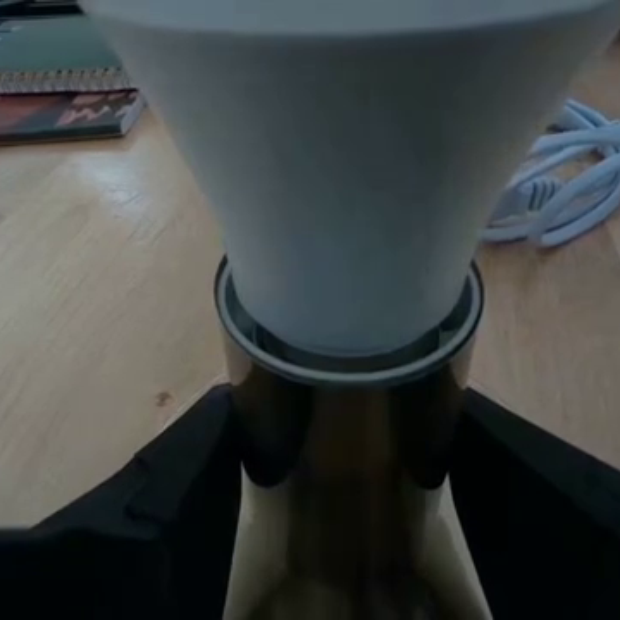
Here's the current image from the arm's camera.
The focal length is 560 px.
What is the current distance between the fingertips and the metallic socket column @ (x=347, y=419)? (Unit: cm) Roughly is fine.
3 centimetres
